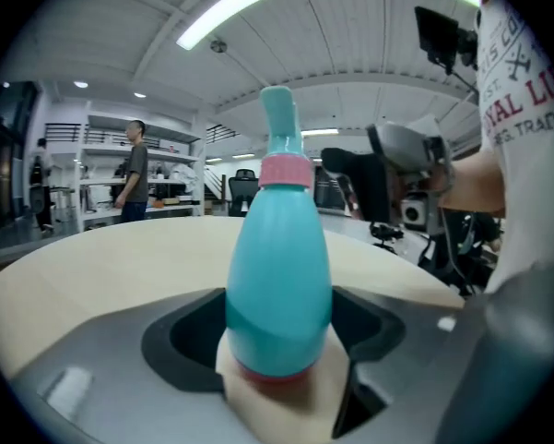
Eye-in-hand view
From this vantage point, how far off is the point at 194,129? It's 2.284 m away.
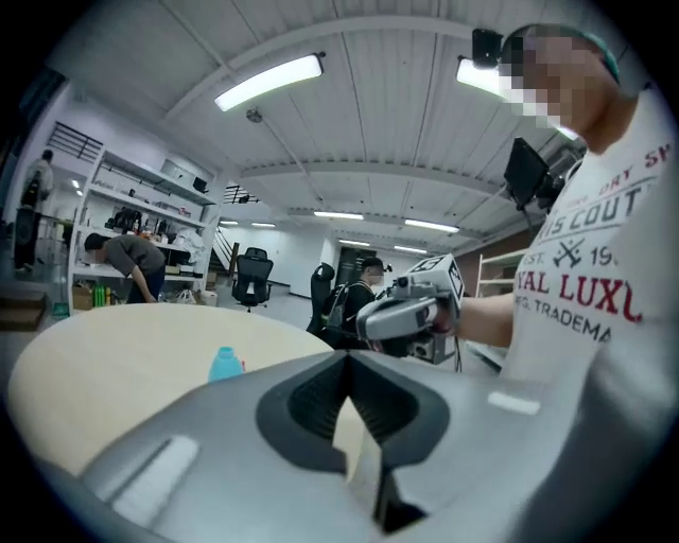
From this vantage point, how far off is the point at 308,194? It's 3.614 m away.
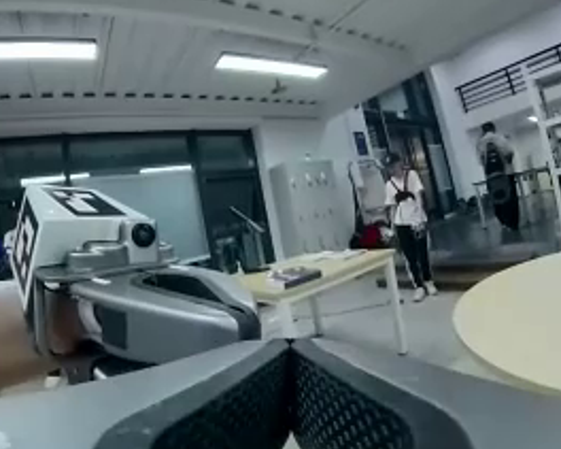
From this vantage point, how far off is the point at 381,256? It's 2.059 m away.
